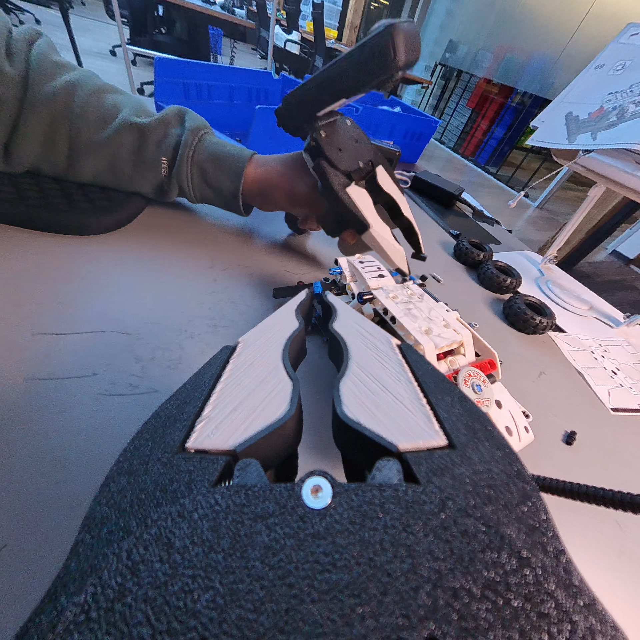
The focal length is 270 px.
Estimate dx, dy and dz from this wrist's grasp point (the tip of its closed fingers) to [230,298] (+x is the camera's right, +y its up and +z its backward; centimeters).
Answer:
(-8.4, 0.6, -10.1)

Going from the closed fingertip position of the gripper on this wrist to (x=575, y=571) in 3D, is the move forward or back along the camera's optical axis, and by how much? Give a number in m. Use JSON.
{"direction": "back", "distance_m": 0.107}

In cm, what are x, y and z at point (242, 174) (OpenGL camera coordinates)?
(-8.1, 15.1, -27.9)

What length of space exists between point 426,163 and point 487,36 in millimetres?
2101

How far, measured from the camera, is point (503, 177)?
389.3cm

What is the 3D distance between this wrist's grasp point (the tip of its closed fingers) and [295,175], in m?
0.17

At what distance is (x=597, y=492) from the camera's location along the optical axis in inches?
3.94

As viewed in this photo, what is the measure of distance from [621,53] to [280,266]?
0.49 m

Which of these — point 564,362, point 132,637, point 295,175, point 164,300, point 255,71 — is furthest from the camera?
point 255,71

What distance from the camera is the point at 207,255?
28.6 centimetres

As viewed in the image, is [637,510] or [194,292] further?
[194,292]

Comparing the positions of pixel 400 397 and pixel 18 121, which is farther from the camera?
pixel 18 121

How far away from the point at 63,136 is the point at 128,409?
27.4cm

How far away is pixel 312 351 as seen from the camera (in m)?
0.23

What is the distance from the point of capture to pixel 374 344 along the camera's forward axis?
0.316 ft

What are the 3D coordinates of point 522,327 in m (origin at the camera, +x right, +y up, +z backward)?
(0.239, -0.008, -0.317)

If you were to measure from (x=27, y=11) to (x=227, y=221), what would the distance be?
224.80 inches

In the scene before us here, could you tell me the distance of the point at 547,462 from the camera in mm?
214

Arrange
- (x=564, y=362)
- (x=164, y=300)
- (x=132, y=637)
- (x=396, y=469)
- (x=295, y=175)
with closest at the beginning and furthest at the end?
(x=132, y=637), (x=396, y=469), (x=164, y=300), (x=295, y=175), (x=564, y=362)

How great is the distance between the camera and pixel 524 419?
148 millimetres

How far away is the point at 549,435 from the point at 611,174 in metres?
0.31

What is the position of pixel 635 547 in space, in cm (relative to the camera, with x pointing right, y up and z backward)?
(21.8, -15.7, -18.5)

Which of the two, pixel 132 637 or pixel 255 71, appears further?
pixel 255 71

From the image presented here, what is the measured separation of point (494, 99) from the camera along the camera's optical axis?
3.88 meters

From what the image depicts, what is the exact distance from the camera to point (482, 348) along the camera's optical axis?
16.6 cm

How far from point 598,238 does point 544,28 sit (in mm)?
3515

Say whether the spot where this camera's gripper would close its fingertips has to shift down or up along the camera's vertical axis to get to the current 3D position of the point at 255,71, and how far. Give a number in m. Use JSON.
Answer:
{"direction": "up", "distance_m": 0.466}
